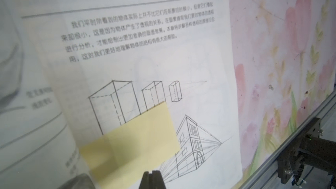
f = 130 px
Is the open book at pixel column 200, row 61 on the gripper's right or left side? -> right
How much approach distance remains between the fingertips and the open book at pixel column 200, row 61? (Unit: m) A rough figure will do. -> 0.08 m
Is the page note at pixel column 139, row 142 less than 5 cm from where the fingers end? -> yes
